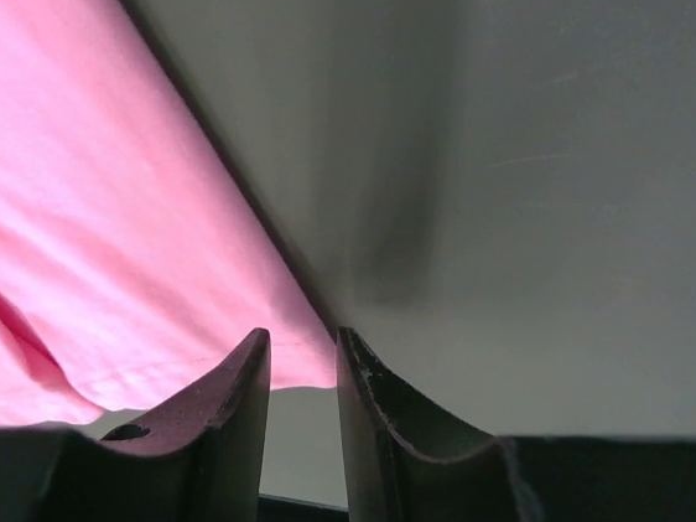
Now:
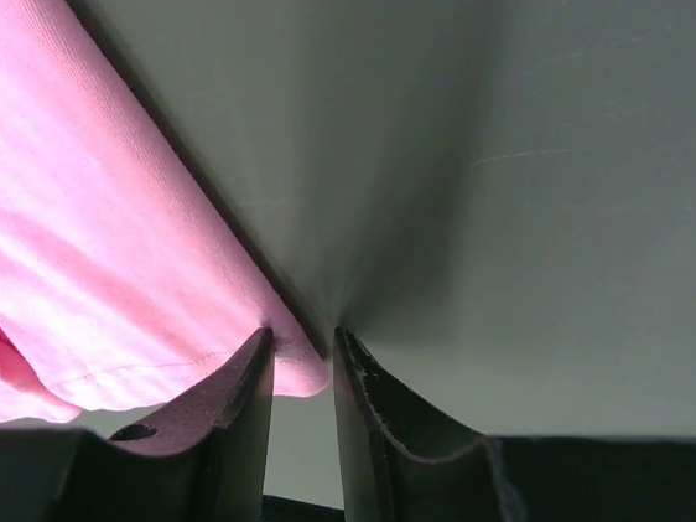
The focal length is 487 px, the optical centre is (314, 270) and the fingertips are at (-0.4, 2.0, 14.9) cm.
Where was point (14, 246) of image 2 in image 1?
[59, 248]
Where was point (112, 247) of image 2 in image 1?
[154, 248]
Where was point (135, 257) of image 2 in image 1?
[173, 256]
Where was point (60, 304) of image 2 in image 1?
[95, 304]
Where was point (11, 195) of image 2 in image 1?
[64, 200]
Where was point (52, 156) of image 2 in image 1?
[108, 163]
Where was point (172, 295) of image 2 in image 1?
[206, 293]
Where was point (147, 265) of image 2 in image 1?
[185, 265]
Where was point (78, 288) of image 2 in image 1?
[116, 288]
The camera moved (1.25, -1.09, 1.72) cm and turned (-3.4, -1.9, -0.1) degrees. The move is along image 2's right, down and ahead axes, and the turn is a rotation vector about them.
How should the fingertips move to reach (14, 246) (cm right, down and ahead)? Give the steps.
Match in image 1: (59, 248)
Lens distortion: small
Corrected for the turn = (59, 248) rotated by (3.4, 1.9, 0.1) degrees = (78, 219)
Disparity in x = 78 − 14 = 64 px
Pixels from centre = 78 − 314 = -236 px
Depth = (focal length × move right − pixels from centre × move ahead) / disparity = (487 × 1.25 − (-236) × 1.72) / 64 = (608.75 − (-405.92)) / 64 = 1014.67 / 64 = 15.9 cm
Right of the camera = (x − centre x) × depth / focal length = (14 − 314) × 15.9 / 487 = -9.8 cm
Down from the camera = (y − centre y) × depth / focal length = (246 − 270) × 15.9 / 487 = -0.8 cm
Offset = (right, down, depth) − fingertips = (-9.8, -0.8, 15.9) − (-0.4, 2.0, 14.9) = (-9.4, -2.8, 1.0) cm
Is that point where the fingertips would close? no
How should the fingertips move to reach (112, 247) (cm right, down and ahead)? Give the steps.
Match in image 1: (154, 248)
Lens distortion: small
Corrected for the turn = (154, 248) rotated by (3.4, 1.9, 0.1) degrees = (171, 219)
Disparity in x = 171 − 112 = 59 px
Pixels from centre = 171 − 314 = -143 px
Depth = (focal length × move right − pixels from centre × move ahead) / disparity = (487 × 1.25 − (-143) × 1.72) / 59 = (608.75 − (-245.96)) / 59 = 854.71 / 59 = 14.5 cm
Right of the camera = (x − centre x) × depth / focal length = (112 − 314) × 14.5 / 487 = -6.0 cm
Down from the camera = (y − centre y) × depth / focal length = (247 − 270) × 14.5 / 487 = -0.7 cm
Offset = (right, down, depth) − fingertips = (-6.0, -0.7, 14.5) − (-0.4, 2.0, 14.9) = (-5.6, -2.7, -0.4) cm
Is that point where the fingertips would close? no
